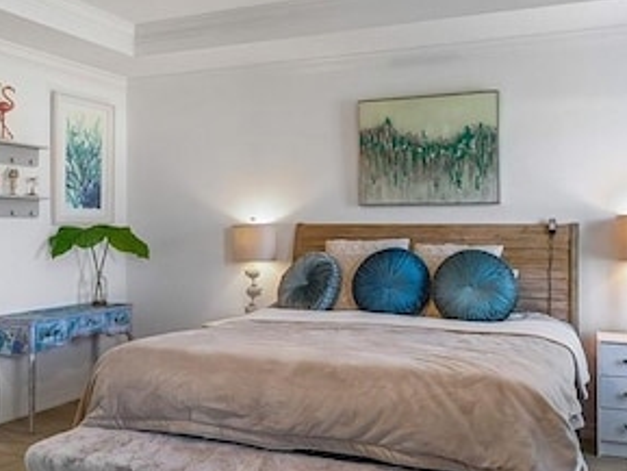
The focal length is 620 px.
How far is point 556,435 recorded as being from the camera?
2079 millimetres

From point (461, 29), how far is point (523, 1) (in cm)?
49

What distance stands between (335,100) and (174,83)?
151cm

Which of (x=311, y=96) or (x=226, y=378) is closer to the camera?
(x=226, y=378)

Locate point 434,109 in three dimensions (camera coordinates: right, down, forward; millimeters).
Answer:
(868, -891, 4287)

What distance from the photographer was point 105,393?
9.07 ft

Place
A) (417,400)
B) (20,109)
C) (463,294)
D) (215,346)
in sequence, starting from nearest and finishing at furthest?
(417,400) < (215,346) < (463,294) < (20,109)

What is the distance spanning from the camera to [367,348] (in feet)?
8.95

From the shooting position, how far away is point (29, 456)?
2.50 meters

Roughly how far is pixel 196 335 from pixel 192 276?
7.37 ft

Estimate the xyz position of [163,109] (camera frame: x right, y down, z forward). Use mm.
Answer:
(-1263, -1084, 5380)

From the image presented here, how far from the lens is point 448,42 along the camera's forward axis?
418cm

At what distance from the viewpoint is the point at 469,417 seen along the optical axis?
2137mm

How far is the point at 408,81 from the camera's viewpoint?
4.42 m

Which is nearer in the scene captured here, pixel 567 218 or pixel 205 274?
pixel 567 218

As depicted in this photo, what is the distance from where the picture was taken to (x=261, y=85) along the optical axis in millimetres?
4952

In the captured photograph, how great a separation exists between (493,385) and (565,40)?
8.91 feet

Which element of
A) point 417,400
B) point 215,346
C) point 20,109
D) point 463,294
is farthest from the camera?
point 20,109

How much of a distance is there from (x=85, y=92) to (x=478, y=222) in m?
3.30

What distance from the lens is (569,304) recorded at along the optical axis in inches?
152

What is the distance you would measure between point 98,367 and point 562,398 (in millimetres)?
1995

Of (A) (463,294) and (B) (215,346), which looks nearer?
(B) (215,346)

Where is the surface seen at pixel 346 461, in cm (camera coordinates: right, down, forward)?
(13, 83, 229)
